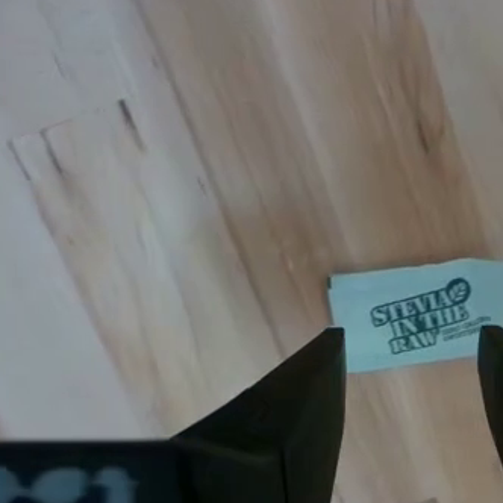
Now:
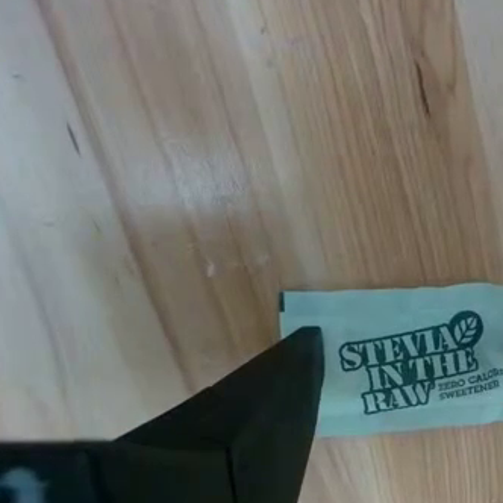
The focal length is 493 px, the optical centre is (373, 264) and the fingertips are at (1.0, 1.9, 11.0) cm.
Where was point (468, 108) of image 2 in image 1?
[454, 146]
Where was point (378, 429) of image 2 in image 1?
[402, 363]
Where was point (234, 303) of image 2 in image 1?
[304, 284]
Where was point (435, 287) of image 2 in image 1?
[435, 263]
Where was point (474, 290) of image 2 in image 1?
[462, 264]
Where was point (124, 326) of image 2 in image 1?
[236, 304]
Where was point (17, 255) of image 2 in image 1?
[169, 265]
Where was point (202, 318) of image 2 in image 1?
[284, 295]
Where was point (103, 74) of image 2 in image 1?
[219, 146]
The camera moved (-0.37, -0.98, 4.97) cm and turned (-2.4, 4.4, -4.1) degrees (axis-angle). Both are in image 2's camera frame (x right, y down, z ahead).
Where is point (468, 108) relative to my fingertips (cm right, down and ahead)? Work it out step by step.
Match in image 1: (454, 146)
Lens distortion: small
With the camera's turn undone = (454, 146) rotated by (2.4, -4.4, 4.1) degrees = (425, 130)
Parallax in x = 425 − 468 = -43 px
Pixels from centre = 425 − 373 = 52 px
Depth = (focal length × move right − pixels from centre × move ahead) / parallax = (493 × (-0.37) − 52 × 4.97) / (-43) = (-182.41 − 258.44) / (-43) = -440.85 / (-43) = 10.3 cm
Right of the camera = (x − centre x) × depth / focal length = (468 − 373) × 10.3 / 493 = 2.0 cm
Down from the camera = (y − centre y) × depth / focal length = (108 − 264) × 10.3 / 493 = -3.3 cm
Offset = (right, down, depth) − fingertips = (2.0, -3.3, 10.3) − (1.0, 1.9, 11.0) = (1.0, -5.2, -0.7) cm
Between the fingers? no
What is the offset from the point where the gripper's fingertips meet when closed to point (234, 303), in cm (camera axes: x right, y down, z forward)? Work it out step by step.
Match in image 1: (304, 284)
Lens distortion: small
With the camera's turn undone = (304, 284) rotated by (2.4, -4.4, 4.1) degrees = (264, 257)
Parallax in y = 257 − 303 = -46 px
Pixels from centre = 257 − 264 = -7 px
Depth = (focal length × move down − pixels from centre × move ahead) / parallax = (493 × (-0.98) − (-7) × 4.97) / (-46) = (-483.14 − (-34.79)) / (-46) = -448.35 / (-46) = 9.7 cm
Right of the camera = (x − centre x) × depth / focal length = (234 − 373) × 9.7 / 493 = -2.7 cm
Down from the camera = (y − centre y) × depth / focal length = (303 − 264) × 9.7 / 493 = 0.8 cm
Offset = (right, down, depth) − fingertips = (-2.7, 0.8, 9.7) − (1.0, 1.9, 11.0) = (-3.7, -1.1, -1.3) cm
Between the fingers? maybe
